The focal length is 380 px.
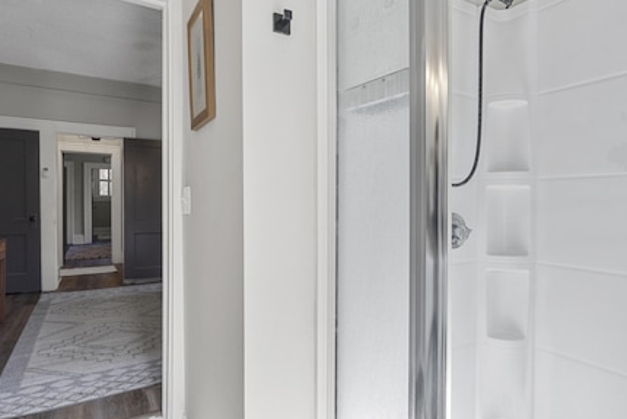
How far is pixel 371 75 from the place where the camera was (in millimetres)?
965

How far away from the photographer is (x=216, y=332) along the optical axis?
1342mm

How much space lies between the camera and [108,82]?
16.4 feet

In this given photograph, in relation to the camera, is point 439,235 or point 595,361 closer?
point 439,235

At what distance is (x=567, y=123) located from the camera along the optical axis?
149cm

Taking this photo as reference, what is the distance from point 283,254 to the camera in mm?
1098

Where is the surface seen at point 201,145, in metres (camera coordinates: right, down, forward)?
(-0.44, -0.26, 1.55)

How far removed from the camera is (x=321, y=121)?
1125 mm

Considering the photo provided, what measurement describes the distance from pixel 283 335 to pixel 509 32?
63.2 inches

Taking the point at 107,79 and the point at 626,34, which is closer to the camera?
the point at 626,34

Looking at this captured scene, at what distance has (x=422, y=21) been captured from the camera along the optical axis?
0.69m

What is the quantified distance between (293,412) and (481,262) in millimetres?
1048

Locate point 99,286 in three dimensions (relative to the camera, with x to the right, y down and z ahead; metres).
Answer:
(-2.79, 1.01, 5.17)

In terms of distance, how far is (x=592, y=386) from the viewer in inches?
55.6

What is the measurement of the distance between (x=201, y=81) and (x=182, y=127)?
1.47ft

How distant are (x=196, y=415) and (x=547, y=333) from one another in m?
1.53

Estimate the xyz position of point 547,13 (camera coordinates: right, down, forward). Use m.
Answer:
(0.99, -0.83, 1.56)

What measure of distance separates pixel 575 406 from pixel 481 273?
1.96 ft

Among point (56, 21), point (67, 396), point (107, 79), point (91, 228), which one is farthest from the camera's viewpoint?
point (91, 228)

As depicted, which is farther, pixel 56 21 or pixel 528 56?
pixel 56 21

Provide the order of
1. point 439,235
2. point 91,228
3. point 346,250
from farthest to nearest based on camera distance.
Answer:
point 91,228, point 346,250, point 439,235

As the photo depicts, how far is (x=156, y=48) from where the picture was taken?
3.96 meters

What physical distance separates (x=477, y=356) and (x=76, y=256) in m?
8.47
